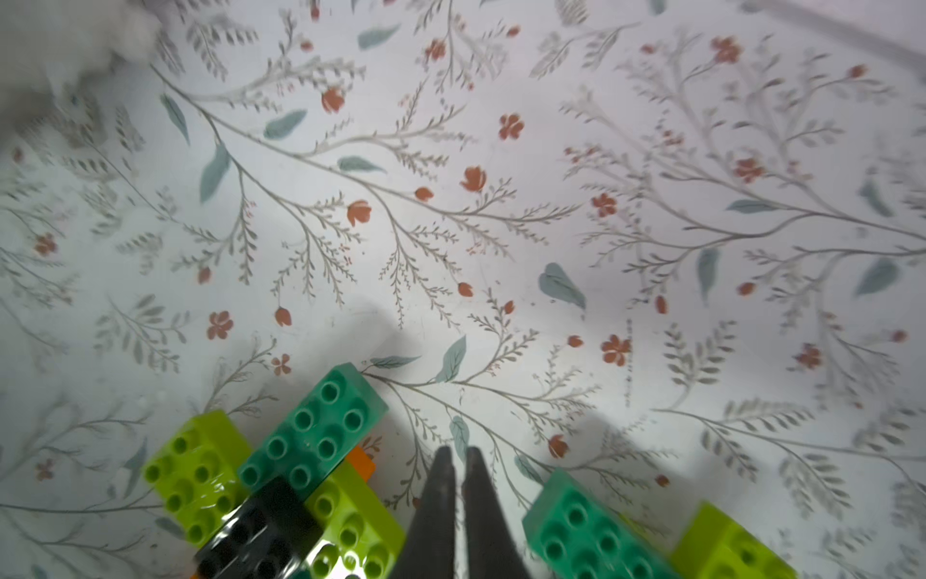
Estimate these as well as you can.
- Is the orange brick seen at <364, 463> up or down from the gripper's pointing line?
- Shift down.
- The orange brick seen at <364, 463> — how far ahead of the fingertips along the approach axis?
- Approximately 0.055 meters.
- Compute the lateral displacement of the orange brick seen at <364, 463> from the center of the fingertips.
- 0.053 meters to the left, approximately.
